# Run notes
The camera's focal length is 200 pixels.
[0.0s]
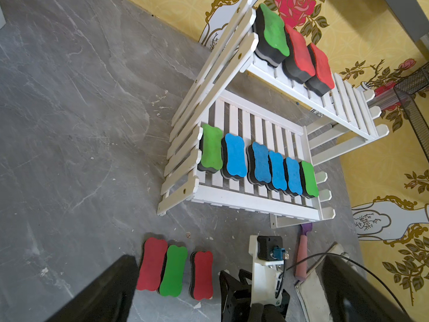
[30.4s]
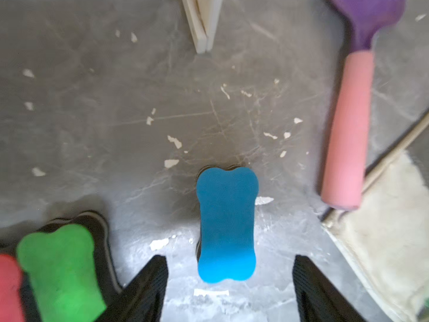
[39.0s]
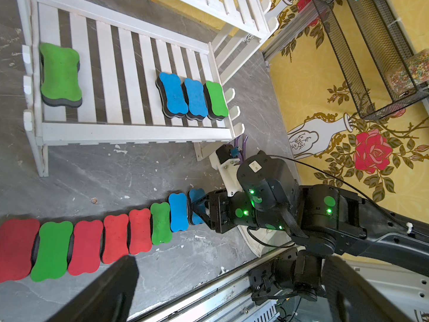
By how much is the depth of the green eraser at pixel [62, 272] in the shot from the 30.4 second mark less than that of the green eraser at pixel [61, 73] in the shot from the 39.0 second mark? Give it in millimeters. 121
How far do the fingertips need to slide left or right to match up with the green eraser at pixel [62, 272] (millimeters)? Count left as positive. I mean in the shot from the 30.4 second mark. 96
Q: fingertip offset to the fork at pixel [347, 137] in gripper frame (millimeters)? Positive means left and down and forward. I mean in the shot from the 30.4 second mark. -85, -35, 68
